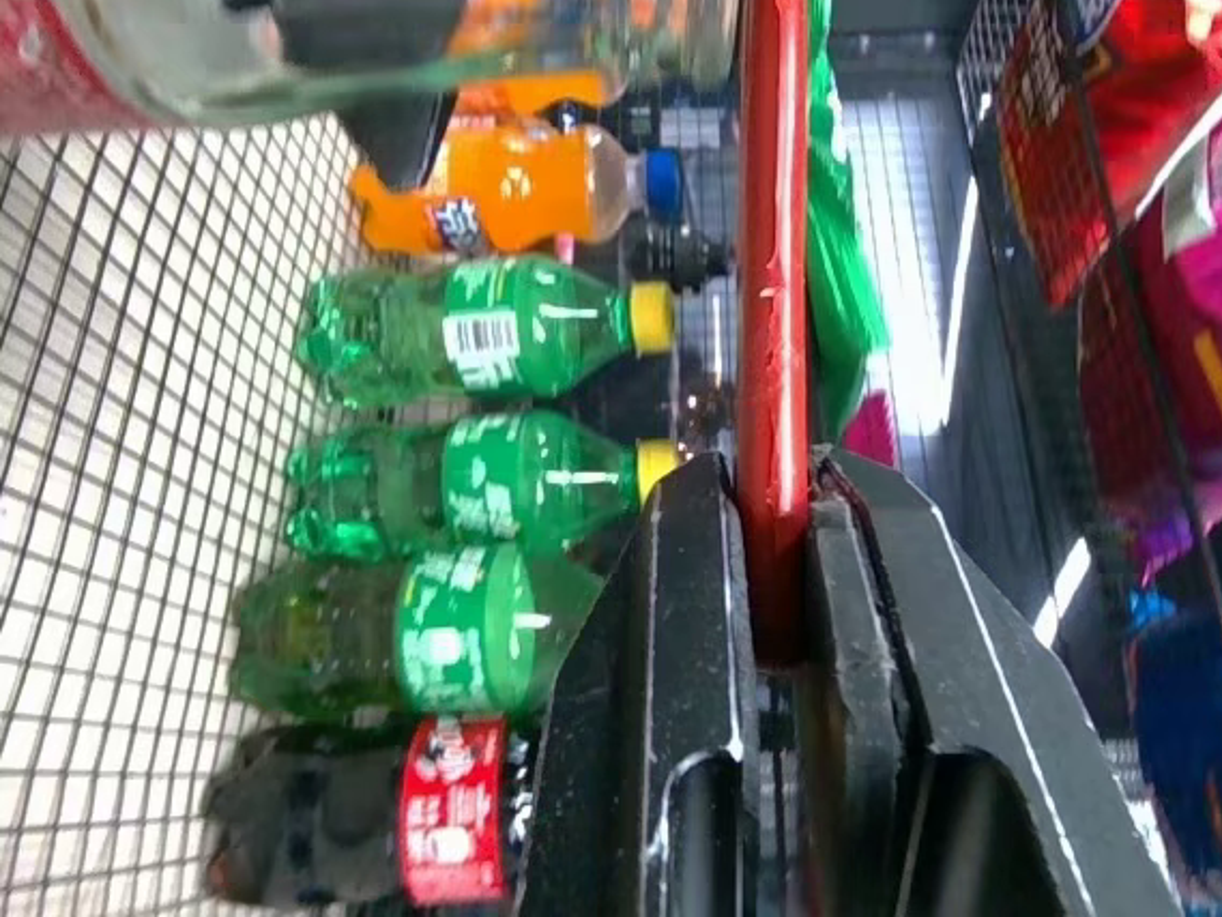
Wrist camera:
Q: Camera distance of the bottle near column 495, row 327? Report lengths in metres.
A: About 0.34m from the camera.
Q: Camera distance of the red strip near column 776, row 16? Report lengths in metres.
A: About 0.09m from the camera.
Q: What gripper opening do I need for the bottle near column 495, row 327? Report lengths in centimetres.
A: It's about 6cm across.
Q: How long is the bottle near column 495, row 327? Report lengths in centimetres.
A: I'd put the bottle near column 495, row 327 at 16cm.
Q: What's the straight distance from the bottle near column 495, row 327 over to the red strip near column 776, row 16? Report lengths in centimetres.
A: roughly 27cm
